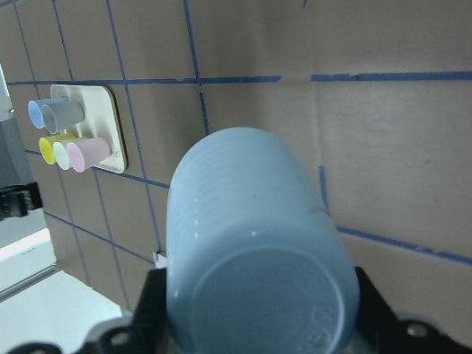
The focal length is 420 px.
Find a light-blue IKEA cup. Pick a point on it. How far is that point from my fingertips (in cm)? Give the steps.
Where the fingertips would meet: at (254, 288), depth ≈ 16.0 cm
Light-blue IKEA cup: at (262, 281), depth ≈ 11.6 cm
Forward = object depth - fingertip depth = 11.6 - 16.0 = -4.4 cm
Right of the fingertips ≈ -0.1 cm
Down from the fingertips ≈ -1.8 cm
Total distance = √(forward² + right² + down²) = √((-4.4)² + (-0.1)² + (-1.8)²) = 4.8 cm
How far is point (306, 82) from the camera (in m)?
0.611
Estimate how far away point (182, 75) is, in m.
0.792
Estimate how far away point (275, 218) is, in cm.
11.8
